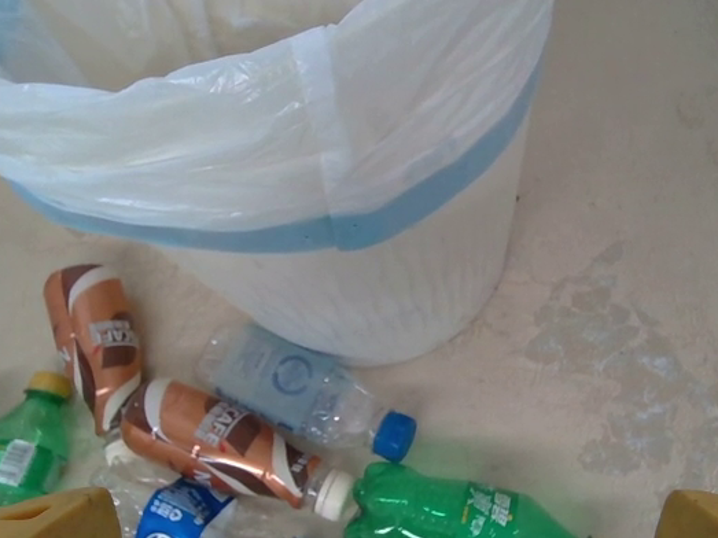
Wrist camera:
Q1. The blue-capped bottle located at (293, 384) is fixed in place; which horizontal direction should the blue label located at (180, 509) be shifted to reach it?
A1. Right.

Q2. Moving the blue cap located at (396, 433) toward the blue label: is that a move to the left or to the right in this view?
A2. Left.

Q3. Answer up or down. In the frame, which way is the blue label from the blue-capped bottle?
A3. Down.

